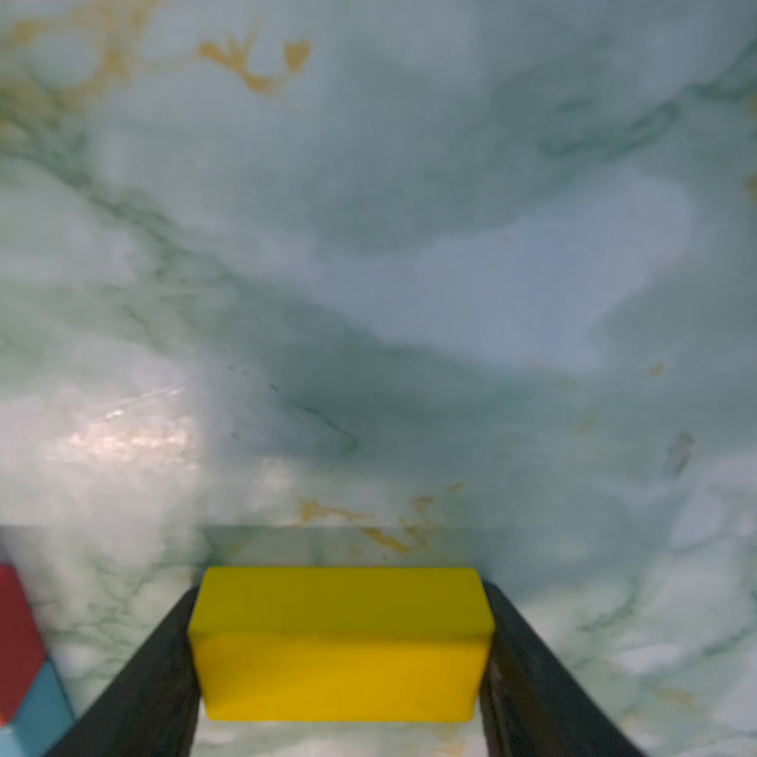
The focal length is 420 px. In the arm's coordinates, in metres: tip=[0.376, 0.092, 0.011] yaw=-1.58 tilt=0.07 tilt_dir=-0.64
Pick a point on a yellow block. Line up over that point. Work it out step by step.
Yellow block: pixel (339, 641)
Spot straight below the gripper: (329, 612)
Error right in the picture: about 0.002 m
Error up in the picture: about 0.010 m (measured in the arm's xy plane; from this camera angle, the point appears below the landing spot)
Picture right, in the arm's axes = (cos(yaw), sin(yaw)) = (cos(-1.58), sin(-1.58)) = (-0.009, -1.000)
Picture up, in the arm's axes = (-sin(yaw), cos(yaw)) = (1.000, -0.009)
Move = error right * picture right + error up * picture up = 0.002 * (-0.009, -1.000) + 0.010 * (1.000, -0.009) = (0.010, -0.002) m
Goal = tip + move = (0.376, 0.092) + (0.010, -0.002) = (0.386, 0.090) m
Distance to move = sqrt(0.010^2 + (-0.002)^2) = 0.010 m
Lined up before moving (within 0.02 m)? 0.010 < 0.02, so yes
